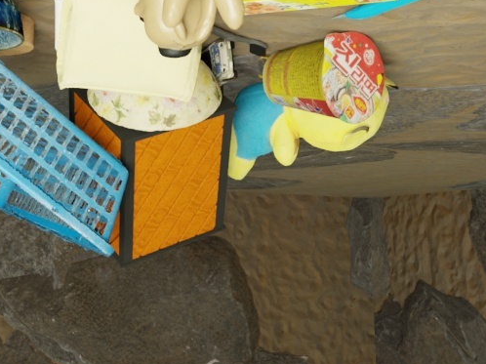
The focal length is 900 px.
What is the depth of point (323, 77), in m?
0.969
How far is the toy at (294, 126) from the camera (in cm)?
111.9
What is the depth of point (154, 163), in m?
0.963
